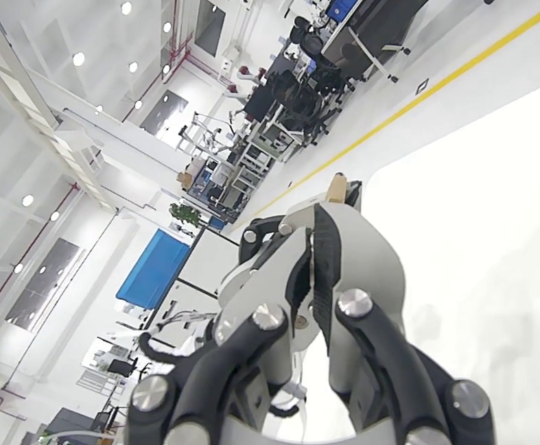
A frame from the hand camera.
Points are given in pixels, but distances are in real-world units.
Question: how far point <534, 95> from point <234, 51>
Answer: Around 22.2 ft.

Question: Estimate how far from the lens point <491, 365> is.
Answer: Around 0.8 ft.

Question: How far is point <143, 282> away from point <121, 107>?
Answer: Around 16.6 ft.

Question: Range to point <218, 89>?
Answer: Around 21.3 ft.

Question: how far away is point <390, 201> from the camera in this shot
Answer: Around 1.7 ft.

Question: Guess how far point <143, 282> is from the lens.
Answer: Around 6.7 ft.

Question: I want to know how far point <534, 95> is from the camera.
Answer: Around 1.1 ft.

